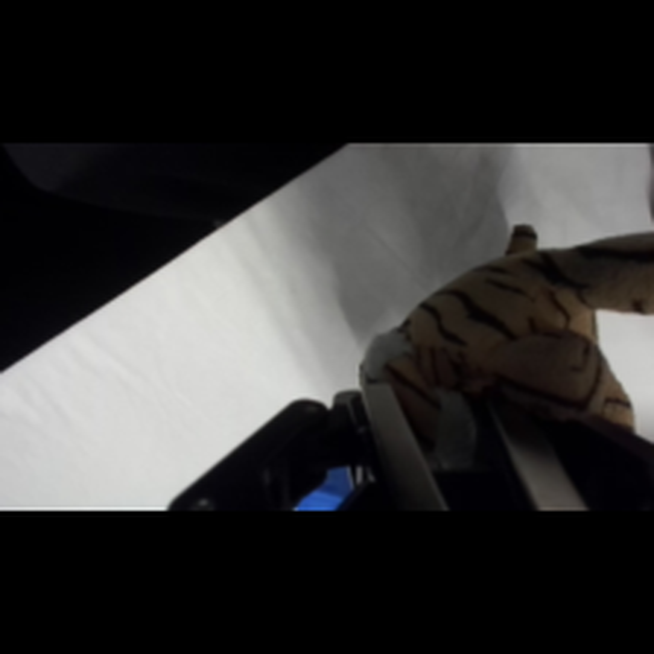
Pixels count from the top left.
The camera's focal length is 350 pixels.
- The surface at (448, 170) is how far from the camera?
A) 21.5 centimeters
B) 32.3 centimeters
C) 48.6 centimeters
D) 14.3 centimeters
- A
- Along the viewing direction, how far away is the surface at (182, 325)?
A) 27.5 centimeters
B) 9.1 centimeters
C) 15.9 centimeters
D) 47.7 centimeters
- A
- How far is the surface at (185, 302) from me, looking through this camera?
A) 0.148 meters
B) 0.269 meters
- B
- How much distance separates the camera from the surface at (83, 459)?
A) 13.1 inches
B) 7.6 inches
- A
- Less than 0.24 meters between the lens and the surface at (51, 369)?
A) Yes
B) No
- B
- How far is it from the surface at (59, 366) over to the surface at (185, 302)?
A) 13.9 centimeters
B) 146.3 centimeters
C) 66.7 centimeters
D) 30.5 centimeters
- A
